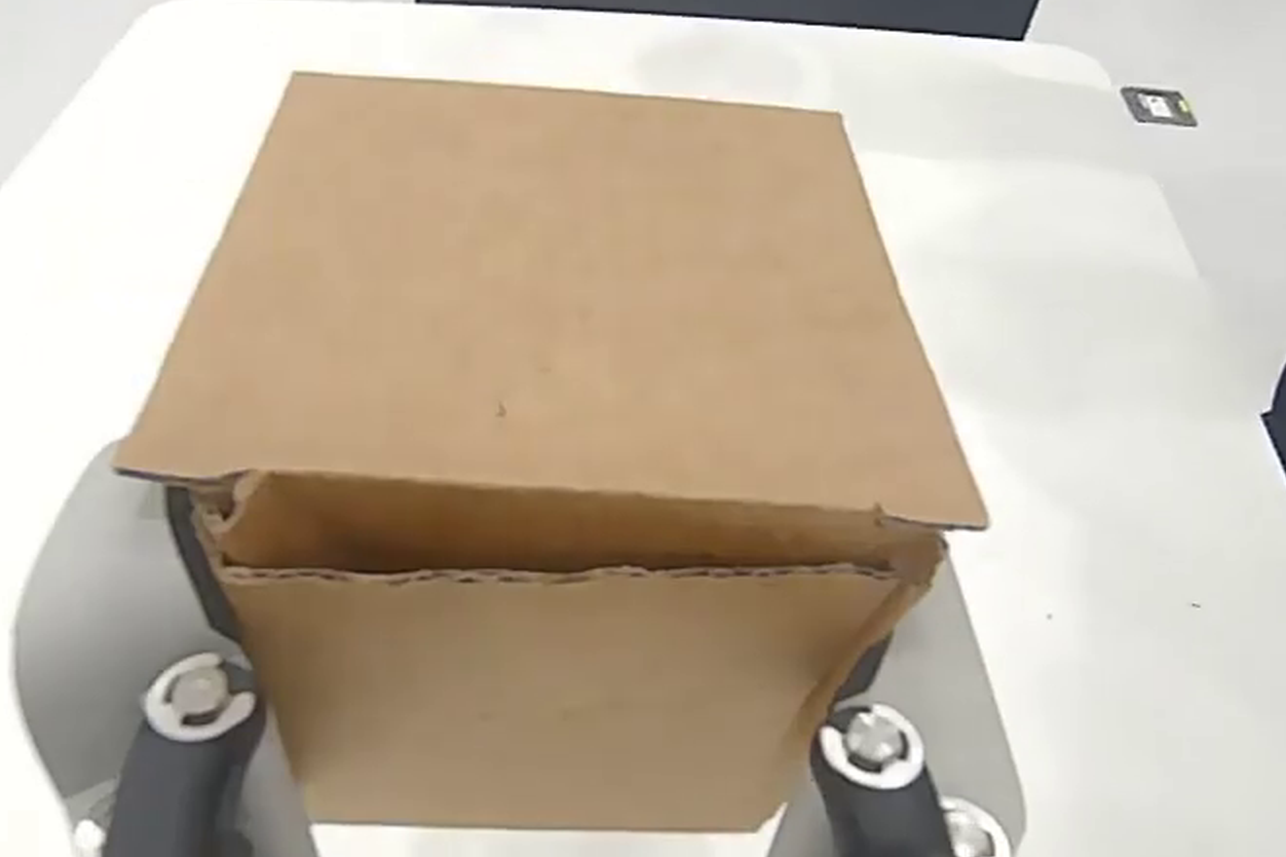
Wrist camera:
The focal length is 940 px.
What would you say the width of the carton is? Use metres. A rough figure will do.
approximately 0.08 m
